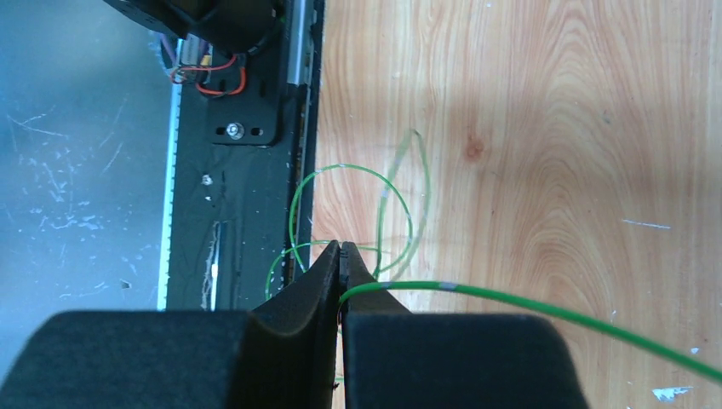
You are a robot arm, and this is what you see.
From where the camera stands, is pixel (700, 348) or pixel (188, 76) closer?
pixel (700, 348)
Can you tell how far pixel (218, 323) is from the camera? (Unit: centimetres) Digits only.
3.3
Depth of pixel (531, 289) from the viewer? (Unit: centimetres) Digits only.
22.7
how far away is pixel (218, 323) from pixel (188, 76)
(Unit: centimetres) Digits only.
33.8
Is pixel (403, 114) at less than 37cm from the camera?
yes
